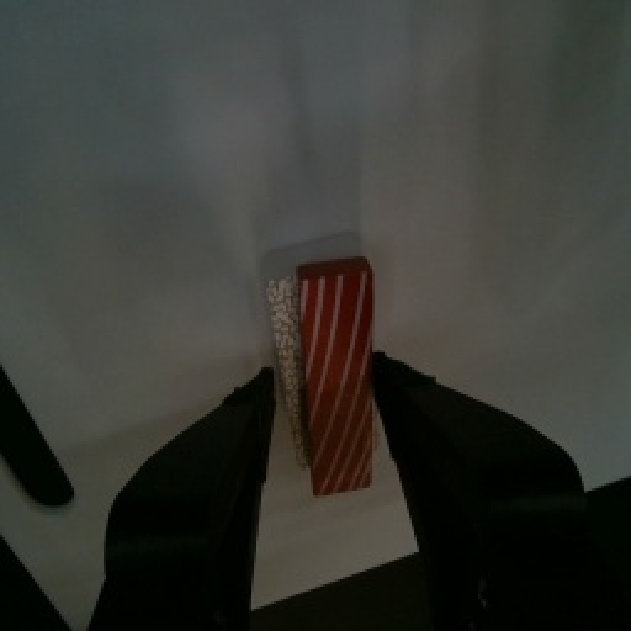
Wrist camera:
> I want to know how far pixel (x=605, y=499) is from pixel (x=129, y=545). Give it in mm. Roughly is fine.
279 millimeters
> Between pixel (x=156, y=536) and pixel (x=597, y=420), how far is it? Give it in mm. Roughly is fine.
226 millimeters
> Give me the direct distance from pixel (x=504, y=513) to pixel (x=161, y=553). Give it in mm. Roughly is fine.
63 millimeters
